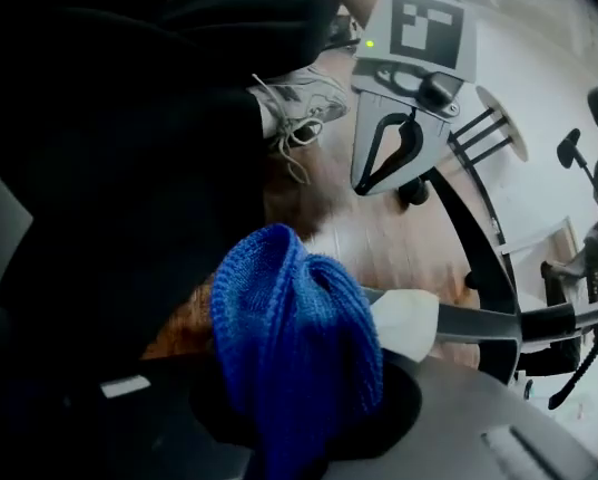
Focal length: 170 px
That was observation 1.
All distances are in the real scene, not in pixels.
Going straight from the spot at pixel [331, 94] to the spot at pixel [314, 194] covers 6.4 in.
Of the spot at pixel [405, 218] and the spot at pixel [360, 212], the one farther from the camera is the spot at pixel [405, 218].
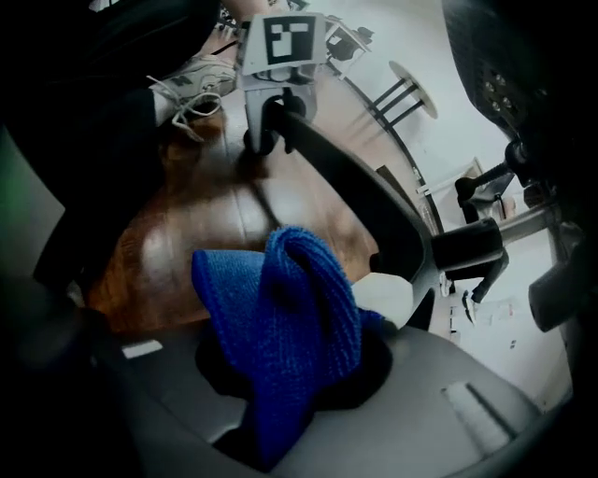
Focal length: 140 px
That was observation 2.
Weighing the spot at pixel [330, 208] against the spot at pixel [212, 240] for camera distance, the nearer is the spot at pixel [212, 240].
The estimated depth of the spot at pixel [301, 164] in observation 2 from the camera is 12.1 in.
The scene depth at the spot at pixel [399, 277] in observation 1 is 10.1 in.
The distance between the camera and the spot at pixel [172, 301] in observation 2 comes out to 4.9 in.
